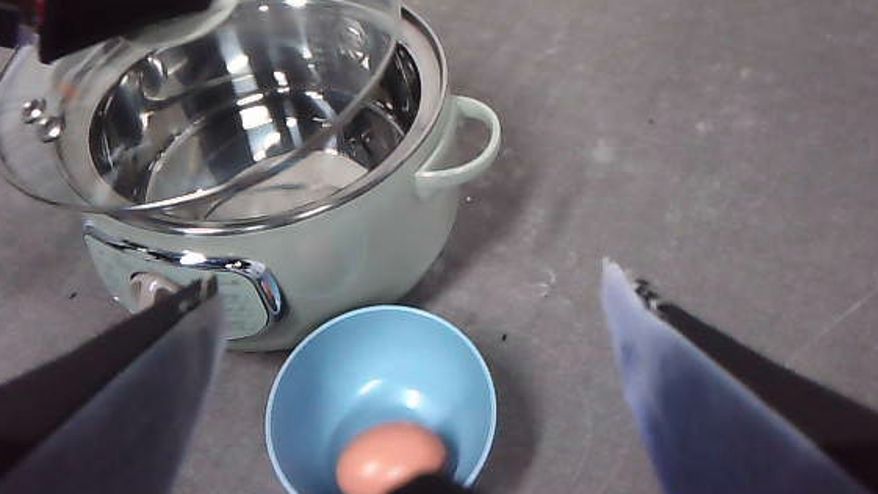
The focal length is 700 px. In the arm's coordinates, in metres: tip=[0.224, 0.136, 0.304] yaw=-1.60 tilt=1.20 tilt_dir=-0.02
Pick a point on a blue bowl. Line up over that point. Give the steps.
Blue bowl: pixel (315, 425)
Spot straight below the gripper: below the picture
Gap right in the picture ≈ -0.062 m
Gap up in the picture ≈ 0.110 m
Picture right, in the arm's axes = (cos(yaw), sin(yaw)) = (cos(-1.60), sin(-1.60)) = (-0.029, -1.000)
Picture up, in the arm's axes = (-sin(yaw), cos(yaw)) = (1.000, -0.029)
Move = gap right × picture right + gap up × picture up = -0.062 × (-0.029, -1.000) + 0.110 × (1.000, -0.029) = (0.112, 0.059) m
Goal = tip + move = (0.224, 0.136) + (0.112, 0.059) = (0.336, 0.195) m
Length of the move = √(0.112² + 0.059²) = 0.127 m
Already lined up (within 0.02 m)? 0.127 ≥ 0.02, so no
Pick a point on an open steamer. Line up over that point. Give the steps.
Open steamer: pixel (362, 224)
Spot straight below the gripper: below the picture
Gap right in the picture ≈ -0.033 m
Gap up in the picture ≈ 0.175 m
Picture right, in the arm's axes = (cos(yaw), sin(yaw)) = (cos(-1.60), sin(-1.60)) = (-0.029, -1.000)
Picture up, in the arm's axes = (-sin(yaw), cos(yaw)) = (1.000, -0.029)
Move = gap right × picture right + gap up × picture up = -0.033 × (-0.029, -1.000) + 0.175 × (1.000, -0.029) = (0.176, 0.028) m
Goal = tip + move = (0.224, 0.136) + (0.176, 0.028) = (0.400, 0.164) m
Length of the move = √(0.176² + 0.028²) = 0.178 m
Already lined up (within 0.02 m)? 0.178 ≥ 0.02, so no
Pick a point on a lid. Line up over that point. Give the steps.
Lid: pixel (205, 66)
Spot straight below the gripper: below the picture
Gap right in the picture ≈ -0.152 m
Gap up in the picture ≈ 0.324 m
Picture right, in the arm's axes = (cos(yaw), sin(yaw)) = (cos(-1.60), sin(-1.60)) = (-0.029, -1.000)
Picture up, in the arm's axes = (-sin(yaw), cos(yaw)) = (1.000, -0.029)
Move = gap right × picture right + gap up × picture up = -0.152 × (-0.029, -1.000) + 0.324 × (1.000, -0.029) = (0.328, 0.143) m
Goal = tip + move = (0.224, 0.136) + (0.328, 0.143) = (0.552, 0.279) m
Length of the move = √(0.328² + 0.143²) = 0.358 m
Already lined up (within 0.02 m)? 0.358 ≥ 0.02, so no
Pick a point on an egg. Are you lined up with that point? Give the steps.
Egg: pixel (384, 461)
Spot straight below the gripper: below the picture
Gap right in the picture ≈ -0.021 m
Gap up in the picture ≈ 0.082 m
Picture right, in the arm's axes = (cos(yaw), sin(yaw)) = (cos(-1.60), sin(-1.60)) = (-0.029, -1.000)
Picture up, in the arm's axes = (-sin(yaw), cos(yaw)) = (1.000, -0.029)
Move = gap right × picture right + gap up × picture up = -0.021 × (-0.029, -1.000) + 0.082 × (1.000, -0.029) = (0.083, 0.019) m
Goal = tip + move = (0.224, 0.136) + (0.083, 0.019) = (0.307, 0.155) m
Length of the move = √(0.083² + 0.019²) = 0.085 m
Lined up (within 0.02 m)? 0.085 ≥ 0.02, so no
